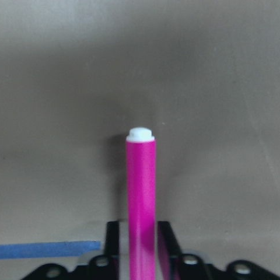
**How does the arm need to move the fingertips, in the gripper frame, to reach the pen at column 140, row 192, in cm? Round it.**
0 to the right, then 3 up, then 1 back

